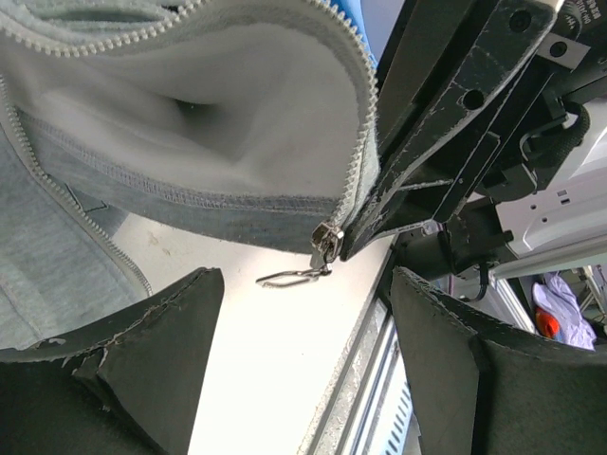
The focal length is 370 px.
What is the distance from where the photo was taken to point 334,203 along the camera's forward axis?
0.428 feet

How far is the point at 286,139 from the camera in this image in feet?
0.436

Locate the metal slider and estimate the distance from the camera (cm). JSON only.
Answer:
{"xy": [327, 239], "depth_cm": 13.1}

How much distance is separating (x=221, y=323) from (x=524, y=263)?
716mm

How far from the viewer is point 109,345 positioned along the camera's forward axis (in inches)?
2.85

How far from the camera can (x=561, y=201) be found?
391 millimetres

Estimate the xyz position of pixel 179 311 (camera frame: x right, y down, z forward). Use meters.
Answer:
(-0.035, 0.023, 0.105)

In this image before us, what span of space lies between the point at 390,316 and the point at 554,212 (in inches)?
8.47

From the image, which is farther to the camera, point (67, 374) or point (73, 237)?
point (73, 237)

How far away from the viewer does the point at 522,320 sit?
858mm

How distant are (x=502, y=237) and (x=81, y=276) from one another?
0.407m

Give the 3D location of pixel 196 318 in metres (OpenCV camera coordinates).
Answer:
(-0.035, 0.029, 0.122)

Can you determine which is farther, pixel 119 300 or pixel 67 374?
pixel 119 300

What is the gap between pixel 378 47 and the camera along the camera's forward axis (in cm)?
69.2

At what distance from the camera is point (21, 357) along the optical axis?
0.192 ft

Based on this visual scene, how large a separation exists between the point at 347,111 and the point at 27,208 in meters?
0.187

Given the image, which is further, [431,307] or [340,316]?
[340,316]

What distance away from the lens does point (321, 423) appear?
0.327m
